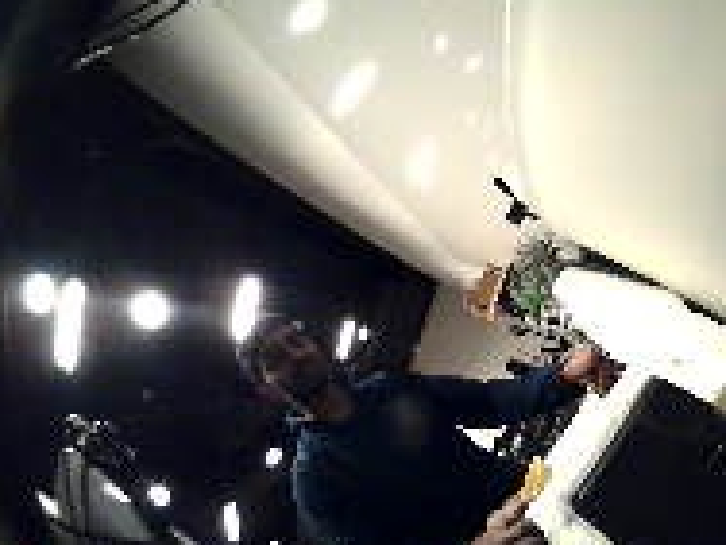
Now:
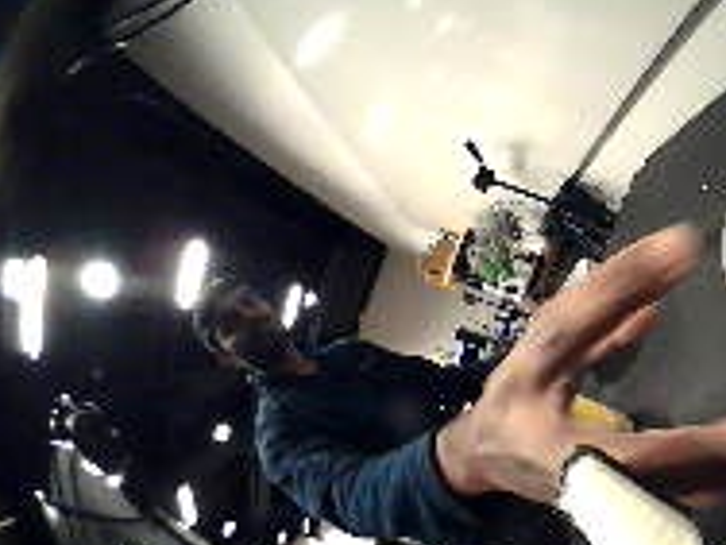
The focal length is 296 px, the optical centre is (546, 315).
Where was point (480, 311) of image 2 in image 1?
[529, 342]
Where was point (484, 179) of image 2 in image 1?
[517, 212]
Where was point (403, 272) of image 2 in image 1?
[452, 307]
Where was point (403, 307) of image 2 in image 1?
[454, 341]
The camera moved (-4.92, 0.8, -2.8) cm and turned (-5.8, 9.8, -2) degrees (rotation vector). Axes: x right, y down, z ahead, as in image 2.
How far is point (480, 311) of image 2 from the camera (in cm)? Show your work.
Same point in image 1: (529, 342)
Lens distortion: small
With the camera's turn undone = (529, 342) rotated by (5.8, -9.8, 2) degrees = (477, 311)
Shift in x = 477 - 480 = -3 px, too small to triangulate
Estimated depth ~ 602.2 cm
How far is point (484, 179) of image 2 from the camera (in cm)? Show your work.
Same point in image 1: (517, 212)
Lens distortion: too large to triangulate
Estimated depth ~ 111.7 cm
